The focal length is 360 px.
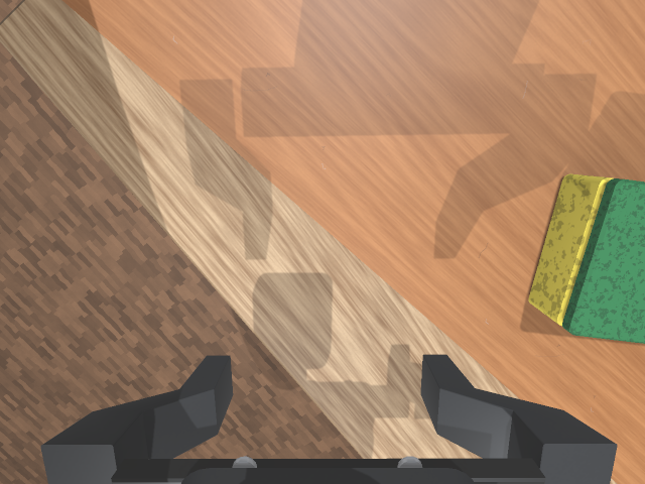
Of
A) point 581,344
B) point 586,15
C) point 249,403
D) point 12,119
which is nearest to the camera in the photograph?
point 586,15

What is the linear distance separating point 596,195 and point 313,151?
102 mm

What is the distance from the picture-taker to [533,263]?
155 mm

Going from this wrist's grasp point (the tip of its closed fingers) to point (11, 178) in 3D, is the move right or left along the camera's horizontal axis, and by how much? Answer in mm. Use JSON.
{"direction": "left", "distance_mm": 689}

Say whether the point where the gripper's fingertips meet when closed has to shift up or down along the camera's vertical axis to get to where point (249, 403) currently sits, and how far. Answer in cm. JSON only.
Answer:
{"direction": "down", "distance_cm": 37.5}

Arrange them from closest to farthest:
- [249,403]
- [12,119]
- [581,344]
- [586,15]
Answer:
1. [586,15]
2. [581,344]
3. [12,119]
4. [249,403]

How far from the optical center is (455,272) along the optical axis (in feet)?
0.513

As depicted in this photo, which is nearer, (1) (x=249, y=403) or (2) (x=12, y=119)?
(2) (x=12, y=119)

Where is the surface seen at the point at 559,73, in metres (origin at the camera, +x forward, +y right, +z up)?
(0.137, 0.089, 0.064)

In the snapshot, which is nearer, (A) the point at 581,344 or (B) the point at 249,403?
(A) the point at 581,344

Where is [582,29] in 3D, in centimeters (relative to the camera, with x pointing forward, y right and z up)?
(13.3, 9.5, 7.8)

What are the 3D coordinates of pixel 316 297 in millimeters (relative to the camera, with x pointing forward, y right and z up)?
(160, -2, -25)

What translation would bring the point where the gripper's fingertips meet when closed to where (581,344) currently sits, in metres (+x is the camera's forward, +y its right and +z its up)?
(0.041, 0.116, -0.001)

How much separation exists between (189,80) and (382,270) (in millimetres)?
108

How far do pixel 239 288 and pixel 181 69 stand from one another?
0.090 metres

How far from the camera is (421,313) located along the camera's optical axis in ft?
0.529

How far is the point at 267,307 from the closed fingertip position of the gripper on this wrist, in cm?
4.8

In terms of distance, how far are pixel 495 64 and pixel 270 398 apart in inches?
37.58

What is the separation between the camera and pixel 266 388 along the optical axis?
0.934 metres

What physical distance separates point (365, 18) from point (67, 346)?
3.502 ft

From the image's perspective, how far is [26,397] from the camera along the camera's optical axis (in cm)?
94.2

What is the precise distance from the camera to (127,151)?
0.145 m

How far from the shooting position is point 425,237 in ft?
0.501

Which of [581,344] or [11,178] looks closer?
[581,344]

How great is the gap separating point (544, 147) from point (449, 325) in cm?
8.3

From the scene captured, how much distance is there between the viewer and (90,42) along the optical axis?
135mm

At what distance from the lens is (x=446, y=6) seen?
5.18 inches
